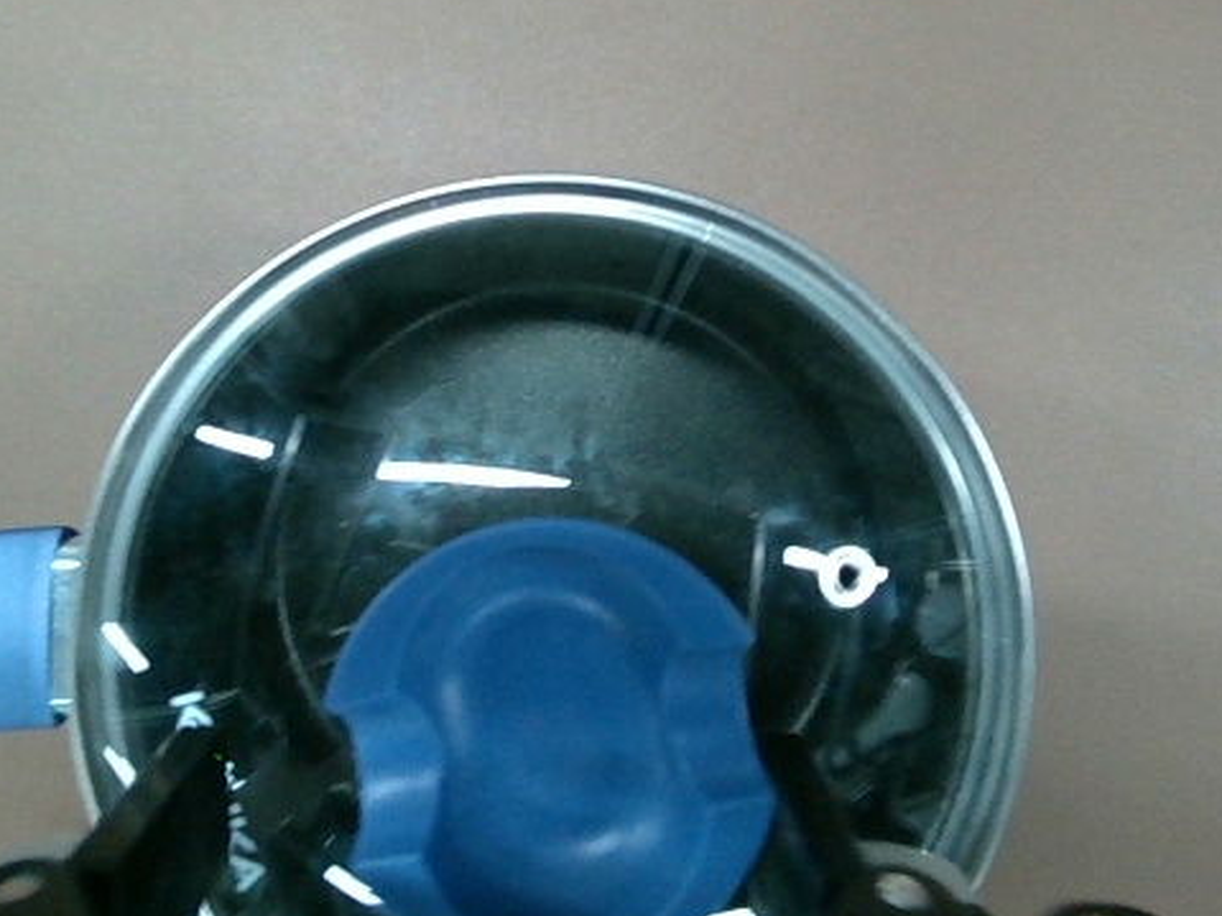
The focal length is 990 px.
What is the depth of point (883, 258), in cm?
25.8
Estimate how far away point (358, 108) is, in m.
0.26
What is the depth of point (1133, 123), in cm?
25.7
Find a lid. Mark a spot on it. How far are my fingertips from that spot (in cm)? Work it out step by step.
Where the fingertips would meet: pixel (489, 757), depth ~ 16.4 cm
Lid: pixel (613, 358), depth ~ 22.8 cm
Forward = object depth - fingertip depth = 22.8 - 16.4 = 6.4 cm
Right of the fingertips ~ 2.5 cm
Down from the fingertips ~ -6.8 cm
Total distance = sqrt(forward**2 + right**2 + down**2) = sqrt(6.4**2 + 2.5**2 + (-6.8)**2) = 9.7 cm
